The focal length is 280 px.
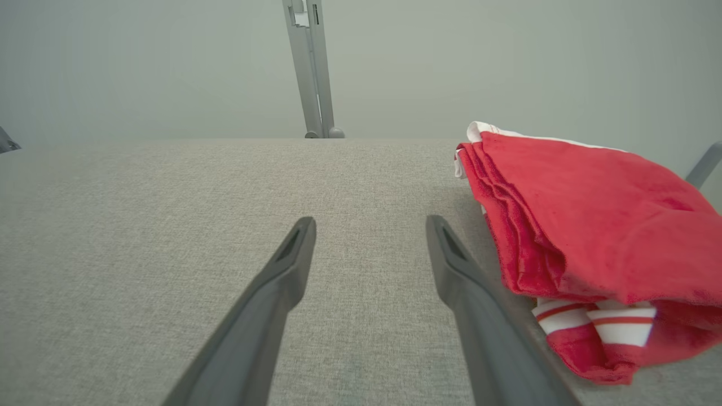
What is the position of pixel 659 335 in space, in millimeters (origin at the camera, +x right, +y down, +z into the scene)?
(162, 73, 141)

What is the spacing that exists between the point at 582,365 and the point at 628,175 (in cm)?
13.7

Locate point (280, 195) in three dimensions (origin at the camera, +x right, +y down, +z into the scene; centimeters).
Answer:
(-7.7, -0.5, 26.5)

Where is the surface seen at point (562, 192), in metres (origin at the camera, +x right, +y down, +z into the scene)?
(0.116, -0.005, 0.159)

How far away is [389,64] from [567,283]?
0.55 metres

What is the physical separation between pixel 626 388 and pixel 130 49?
898 millimetres

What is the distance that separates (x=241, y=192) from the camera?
27.3 centimetres

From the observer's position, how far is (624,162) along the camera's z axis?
0.20m

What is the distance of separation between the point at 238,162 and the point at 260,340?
0.977 feet

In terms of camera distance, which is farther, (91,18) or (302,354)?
(91,18)

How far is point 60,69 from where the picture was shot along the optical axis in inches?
24.50

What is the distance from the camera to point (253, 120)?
67.2cm

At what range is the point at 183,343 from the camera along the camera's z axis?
164mm

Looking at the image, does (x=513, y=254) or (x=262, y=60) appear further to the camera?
(x=262, y=60)

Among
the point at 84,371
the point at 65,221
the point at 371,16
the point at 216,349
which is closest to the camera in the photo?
the point at 216,349

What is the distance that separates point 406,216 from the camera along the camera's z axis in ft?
0.78

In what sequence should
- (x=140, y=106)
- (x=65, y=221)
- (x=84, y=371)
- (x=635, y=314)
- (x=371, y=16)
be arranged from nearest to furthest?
(x=635, y=314) → (x=84, y=371) → (x=65, y=221) → (x=371, y=16) → (x=140, y=106)

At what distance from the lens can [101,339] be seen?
0.17 m

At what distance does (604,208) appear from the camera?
0.16m

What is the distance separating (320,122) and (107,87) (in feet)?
1.71

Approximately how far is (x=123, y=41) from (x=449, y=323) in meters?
0.81

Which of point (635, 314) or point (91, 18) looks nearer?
point (635, 314)

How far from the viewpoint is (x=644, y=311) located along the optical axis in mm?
126
